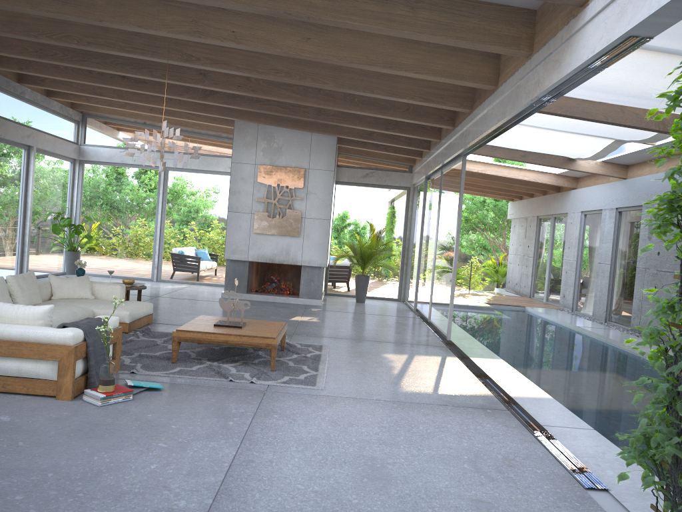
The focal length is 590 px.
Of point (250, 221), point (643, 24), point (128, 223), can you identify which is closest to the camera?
point (643, 24)

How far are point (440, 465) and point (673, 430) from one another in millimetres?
1587

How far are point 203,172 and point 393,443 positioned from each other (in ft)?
35.3

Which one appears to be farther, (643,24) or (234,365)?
(234,365)

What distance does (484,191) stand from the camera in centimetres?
1963

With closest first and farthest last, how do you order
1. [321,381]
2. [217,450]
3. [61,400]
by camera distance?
[217,450] → [61,400] → [321,381]

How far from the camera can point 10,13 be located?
7465 mm

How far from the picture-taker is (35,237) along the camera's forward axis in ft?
40.4

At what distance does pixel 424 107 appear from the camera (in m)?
8.68

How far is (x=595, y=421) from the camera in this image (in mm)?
5308

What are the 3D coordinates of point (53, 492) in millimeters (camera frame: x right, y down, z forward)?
(-1455, 1195, 2990)

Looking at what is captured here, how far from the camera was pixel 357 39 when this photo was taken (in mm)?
6318

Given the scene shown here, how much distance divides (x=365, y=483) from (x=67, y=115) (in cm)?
1221

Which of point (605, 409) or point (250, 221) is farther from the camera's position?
point (250, 221)

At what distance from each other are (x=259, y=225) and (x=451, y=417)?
7.50m

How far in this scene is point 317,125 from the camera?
1102cm

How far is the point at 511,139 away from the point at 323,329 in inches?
205

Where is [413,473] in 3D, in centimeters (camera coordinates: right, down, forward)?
(44, 133, 361)

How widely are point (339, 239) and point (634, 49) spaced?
10.3 meters

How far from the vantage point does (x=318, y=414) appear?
183 inches

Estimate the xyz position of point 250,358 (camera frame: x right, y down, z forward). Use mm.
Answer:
(-980, 1110, 6413)

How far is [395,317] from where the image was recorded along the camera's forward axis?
1086cm
